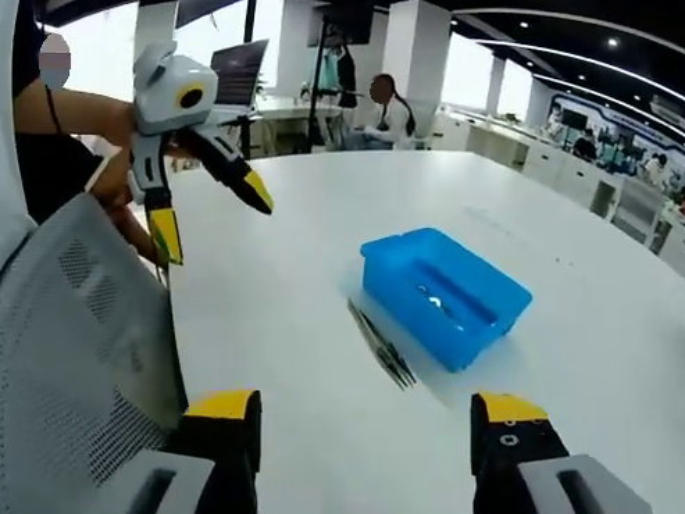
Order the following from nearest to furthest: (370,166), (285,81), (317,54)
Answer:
(370,166)
(317,54)
(285,81)

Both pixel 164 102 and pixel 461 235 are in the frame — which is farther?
pixel 461 235

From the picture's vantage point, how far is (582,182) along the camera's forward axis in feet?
6.037

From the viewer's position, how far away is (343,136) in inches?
88.96

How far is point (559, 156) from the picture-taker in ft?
6.566

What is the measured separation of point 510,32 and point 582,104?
7.686 ft

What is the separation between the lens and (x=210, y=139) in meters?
0.244

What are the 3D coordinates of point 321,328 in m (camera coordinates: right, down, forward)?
(-0.022, 0.071, 0.288)

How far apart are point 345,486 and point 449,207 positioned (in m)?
0.549

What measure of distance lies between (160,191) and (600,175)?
9.282ft

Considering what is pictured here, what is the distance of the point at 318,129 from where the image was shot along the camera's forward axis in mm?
2254

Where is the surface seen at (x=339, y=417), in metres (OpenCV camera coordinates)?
(-0.004, 0.126, 0.208)

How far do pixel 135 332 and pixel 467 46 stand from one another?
6.033 metres

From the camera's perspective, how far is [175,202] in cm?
52.1

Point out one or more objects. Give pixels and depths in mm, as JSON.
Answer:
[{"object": "tweezers", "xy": [381, 346], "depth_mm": 273}]

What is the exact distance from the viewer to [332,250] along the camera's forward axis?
0.410 metres

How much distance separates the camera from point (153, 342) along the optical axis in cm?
25.7

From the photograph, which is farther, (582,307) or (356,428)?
(582,307)
